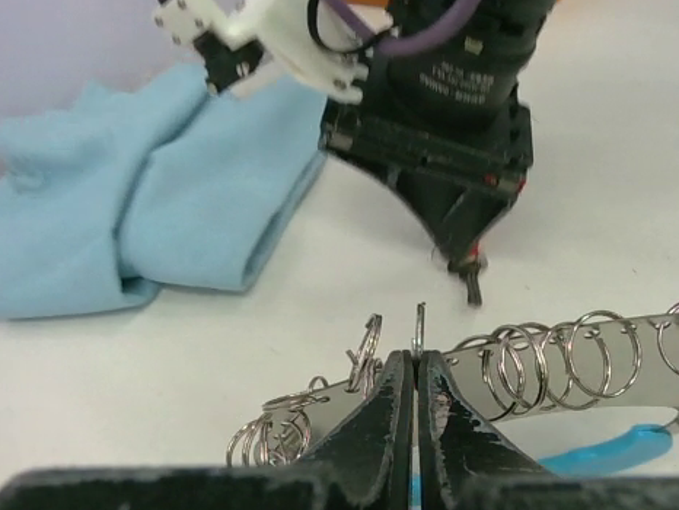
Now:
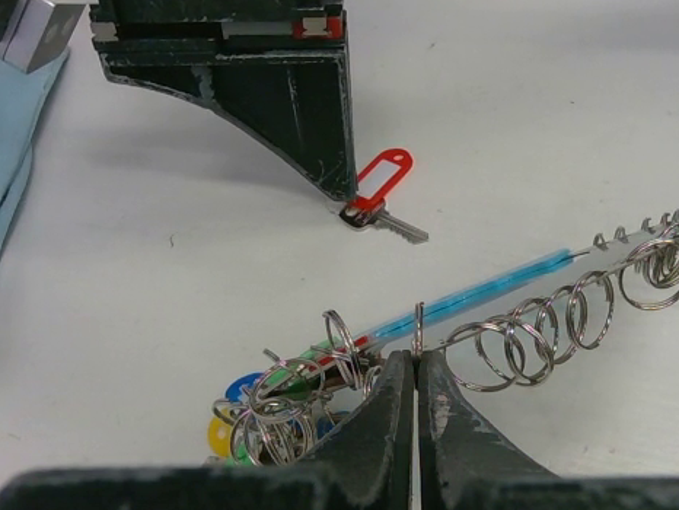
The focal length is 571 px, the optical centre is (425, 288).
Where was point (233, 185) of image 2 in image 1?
hidden
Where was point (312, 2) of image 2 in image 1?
moved
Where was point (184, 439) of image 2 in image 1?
hidden
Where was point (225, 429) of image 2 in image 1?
hidden
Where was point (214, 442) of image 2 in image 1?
hidden
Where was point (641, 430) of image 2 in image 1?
out of view
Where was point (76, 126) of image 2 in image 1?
hidden
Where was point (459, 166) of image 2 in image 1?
out of view
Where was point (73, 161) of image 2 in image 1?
hidden
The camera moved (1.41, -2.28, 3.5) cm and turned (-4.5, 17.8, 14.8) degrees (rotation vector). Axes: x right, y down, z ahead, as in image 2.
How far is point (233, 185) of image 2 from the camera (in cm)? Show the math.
Same point in image 1: hidden, so can't triangulate
Depth ≈ 33.4 cm
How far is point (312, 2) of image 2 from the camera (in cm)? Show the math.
Same point in image 1: it moved, so can't triangulate
Depth ≈ 22.3 cm
